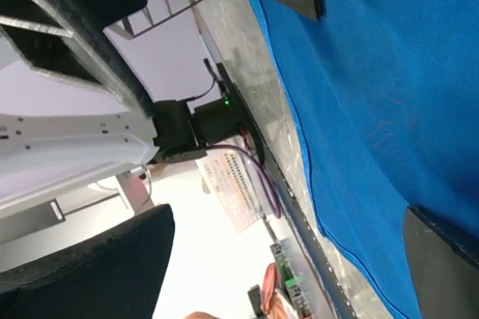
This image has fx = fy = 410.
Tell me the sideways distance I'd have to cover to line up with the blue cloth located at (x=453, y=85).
0.042 meters right
